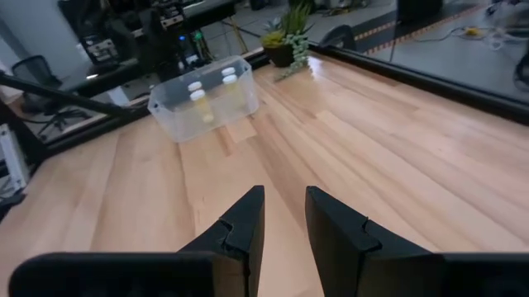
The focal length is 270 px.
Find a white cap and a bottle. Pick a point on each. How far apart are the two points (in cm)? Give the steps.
White cap: at (228, 71), depth ~ 55.3 cm
Bottle: at (199, 99), depth ~ 49.5 cm
Difference across the image ~ 8.3 cm
Depth difference = 55.3 - 49.5 = 5.8 cm
Straight-line distance = sqrt(difference across the image**2 + depth difference**2) = sqrt(8.3**2 + 5.8**2) = 10.1 cm
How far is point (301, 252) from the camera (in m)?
0.252
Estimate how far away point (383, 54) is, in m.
2.526
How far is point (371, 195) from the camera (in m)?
0.281
